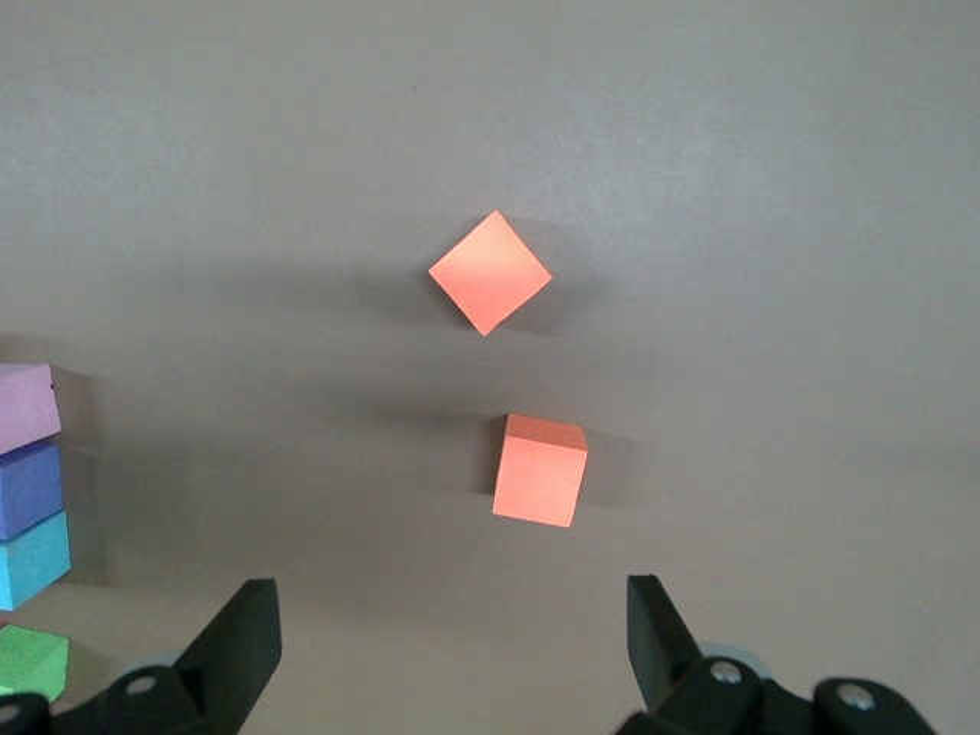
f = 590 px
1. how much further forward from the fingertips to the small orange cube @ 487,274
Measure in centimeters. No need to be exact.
~25 cm
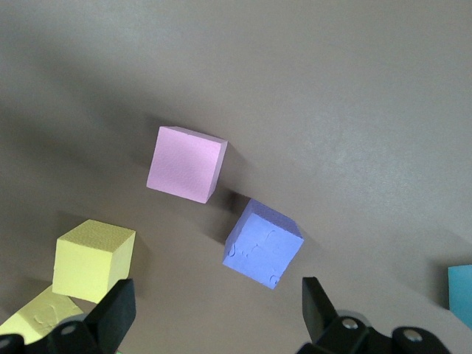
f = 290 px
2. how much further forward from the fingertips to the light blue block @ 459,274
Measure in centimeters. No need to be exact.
~15 cm
